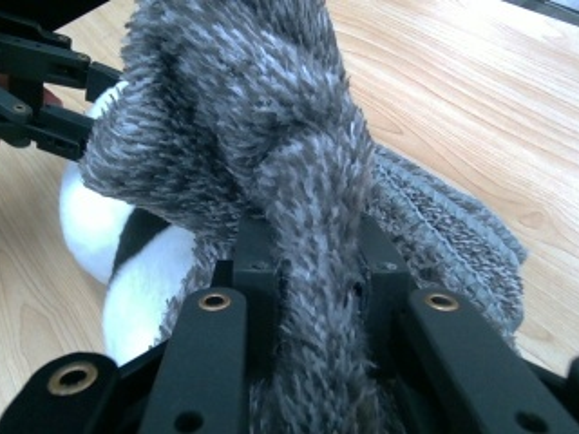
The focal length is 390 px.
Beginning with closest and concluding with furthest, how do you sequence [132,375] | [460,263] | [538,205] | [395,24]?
1. [132,375]
2. [460,263]
3. [538,205]
4. [395,24]

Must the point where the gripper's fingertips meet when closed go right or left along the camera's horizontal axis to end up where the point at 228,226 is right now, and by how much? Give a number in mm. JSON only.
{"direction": "left", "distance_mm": 20}

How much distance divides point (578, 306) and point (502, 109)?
0.15m

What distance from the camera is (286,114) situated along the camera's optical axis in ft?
0.27

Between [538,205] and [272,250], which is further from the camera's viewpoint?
[538,205]

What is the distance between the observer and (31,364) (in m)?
0.24

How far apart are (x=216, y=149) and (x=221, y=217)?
0.02 meters

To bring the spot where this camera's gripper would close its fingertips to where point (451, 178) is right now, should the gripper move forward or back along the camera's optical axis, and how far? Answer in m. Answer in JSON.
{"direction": "forward", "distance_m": 0.159}

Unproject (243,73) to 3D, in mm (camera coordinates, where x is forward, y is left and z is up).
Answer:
(83, 10, 30)

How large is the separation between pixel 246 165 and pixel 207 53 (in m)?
0.03

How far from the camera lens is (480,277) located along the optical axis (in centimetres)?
12.1

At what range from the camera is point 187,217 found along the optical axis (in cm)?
10.1

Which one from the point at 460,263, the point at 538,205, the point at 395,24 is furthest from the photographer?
the point at 395,24

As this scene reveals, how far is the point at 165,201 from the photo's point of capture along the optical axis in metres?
0.10

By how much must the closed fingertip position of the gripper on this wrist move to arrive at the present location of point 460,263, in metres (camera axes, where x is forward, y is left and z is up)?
(0.008, -0.048, -0.008)

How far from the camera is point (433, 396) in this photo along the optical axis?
6.2 centimetres

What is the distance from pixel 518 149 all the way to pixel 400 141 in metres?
0.08

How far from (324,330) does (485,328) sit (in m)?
0.03

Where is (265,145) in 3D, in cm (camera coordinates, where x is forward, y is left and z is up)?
(8.7, 0.5, 1.6)

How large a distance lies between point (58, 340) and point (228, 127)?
0.23 meters

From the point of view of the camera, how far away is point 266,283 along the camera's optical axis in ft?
0.25

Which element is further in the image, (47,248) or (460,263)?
(47,248)

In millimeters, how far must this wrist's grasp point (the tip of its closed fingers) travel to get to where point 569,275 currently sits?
193

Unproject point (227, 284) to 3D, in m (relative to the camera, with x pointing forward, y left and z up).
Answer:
(0.080, 0.013, -0.014)

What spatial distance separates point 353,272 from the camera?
0.08 meters

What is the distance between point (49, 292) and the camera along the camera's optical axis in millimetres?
263
